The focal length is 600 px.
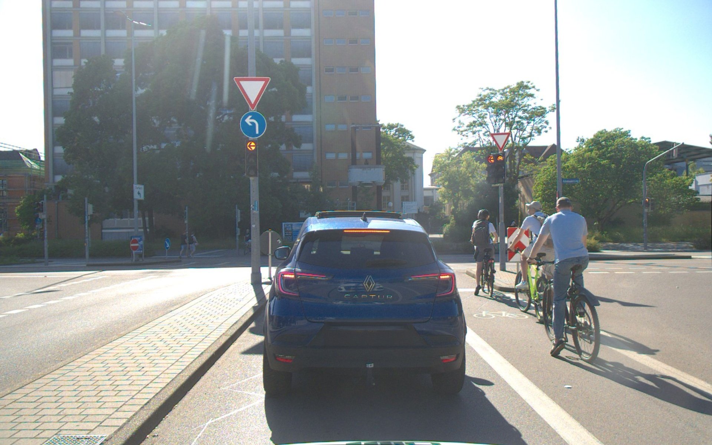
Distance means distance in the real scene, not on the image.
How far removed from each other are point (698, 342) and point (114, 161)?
48.9 m

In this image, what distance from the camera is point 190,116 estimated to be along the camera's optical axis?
51.6 meters

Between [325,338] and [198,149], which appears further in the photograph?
[198,149]

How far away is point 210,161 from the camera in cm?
5047

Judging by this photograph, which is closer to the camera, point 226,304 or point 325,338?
point 325,338

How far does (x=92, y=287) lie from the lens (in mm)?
15811

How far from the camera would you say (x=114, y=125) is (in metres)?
50.1

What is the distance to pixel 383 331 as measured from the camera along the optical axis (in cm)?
486

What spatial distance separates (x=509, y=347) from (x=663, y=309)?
183 inches

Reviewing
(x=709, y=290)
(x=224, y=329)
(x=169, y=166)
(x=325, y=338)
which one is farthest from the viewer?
(x=169, y=166)

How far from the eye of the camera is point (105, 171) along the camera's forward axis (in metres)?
51.8

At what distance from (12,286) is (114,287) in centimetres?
422

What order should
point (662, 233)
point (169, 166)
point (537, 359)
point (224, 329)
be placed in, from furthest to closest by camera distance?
point (169, 166) → point (662, 233) → point (224, 329) → point (537, 359)

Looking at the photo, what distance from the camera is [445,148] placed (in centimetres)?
7992

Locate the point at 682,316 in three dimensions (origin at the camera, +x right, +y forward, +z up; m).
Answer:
(5.24, 9.78, -1.53)

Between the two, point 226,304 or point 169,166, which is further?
point 169,166

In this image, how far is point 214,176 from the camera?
52417 millimetres

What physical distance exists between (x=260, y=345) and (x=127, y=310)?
14.1ft

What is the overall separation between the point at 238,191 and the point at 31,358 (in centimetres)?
4574

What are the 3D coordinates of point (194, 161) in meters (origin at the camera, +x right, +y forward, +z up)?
(-14.19, 50.85, 4.65)

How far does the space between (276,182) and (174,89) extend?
673 inches

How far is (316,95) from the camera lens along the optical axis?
79495 millimetres

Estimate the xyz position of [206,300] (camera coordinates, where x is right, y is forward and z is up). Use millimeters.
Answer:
(-2760, 10638, -1385)
